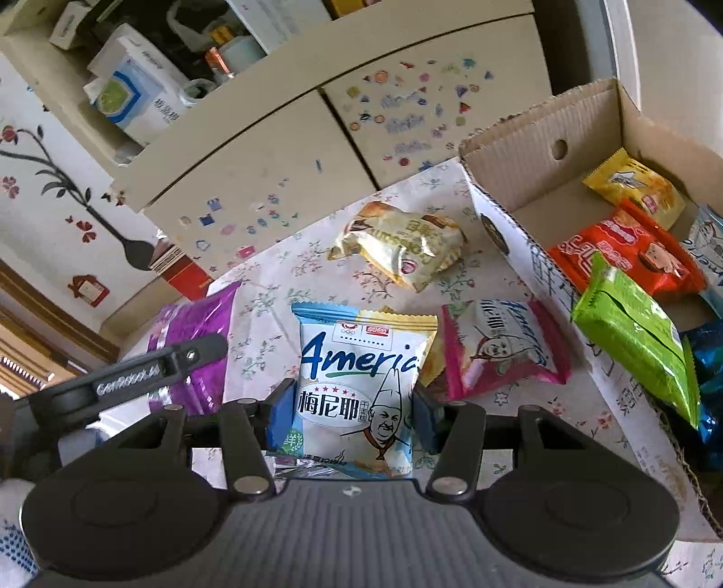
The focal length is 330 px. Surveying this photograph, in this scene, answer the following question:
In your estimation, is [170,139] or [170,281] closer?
[170,139]

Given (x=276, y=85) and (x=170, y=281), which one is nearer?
(x=276, y=85)

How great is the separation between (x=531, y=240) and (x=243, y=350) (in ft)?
0.939

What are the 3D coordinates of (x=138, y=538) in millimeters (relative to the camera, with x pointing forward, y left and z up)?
(36, 34, -37)

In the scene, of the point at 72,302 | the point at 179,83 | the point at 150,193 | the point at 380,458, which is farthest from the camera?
the point at 72,302

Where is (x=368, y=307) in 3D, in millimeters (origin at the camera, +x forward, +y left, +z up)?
(290, -14, 1)

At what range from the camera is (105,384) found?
117 millimetres

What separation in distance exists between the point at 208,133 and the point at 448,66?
0.271 m

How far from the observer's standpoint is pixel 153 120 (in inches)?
11.66

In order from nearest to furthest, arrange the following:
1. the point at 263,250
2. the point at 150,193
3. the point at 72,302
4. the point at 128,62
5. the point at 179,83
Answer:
the point at 128,62 < the point at 179,83 < the point at 150,193 < the point at 263,250 < the point at 72,302

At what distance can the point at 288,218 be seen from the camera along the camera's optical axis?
1.340ft

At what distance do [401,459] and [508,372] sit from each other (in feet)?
0.252

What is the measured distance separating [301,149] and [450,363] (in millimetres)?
285

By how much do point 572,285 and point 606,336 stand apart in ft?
0.156

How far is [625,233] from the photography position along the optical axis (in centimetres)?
16.5

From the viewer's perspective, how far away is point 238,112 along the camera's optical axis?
296mm

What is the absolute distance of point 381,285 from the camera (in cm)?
30.0

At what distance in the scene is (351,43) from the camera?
257 millimetres

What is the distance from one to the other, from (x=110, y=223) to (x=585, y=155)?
116.2cm

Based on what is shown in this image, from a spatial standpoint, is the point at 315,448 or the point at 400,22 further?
the point at 400,22

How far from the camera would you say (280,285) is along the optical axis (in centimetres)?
37.7

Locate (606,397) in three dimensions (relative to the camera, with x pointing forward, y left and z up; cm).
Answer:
(15.0, -15.0, -5.2)

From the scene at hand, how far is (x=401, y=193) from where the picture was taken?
0.372m
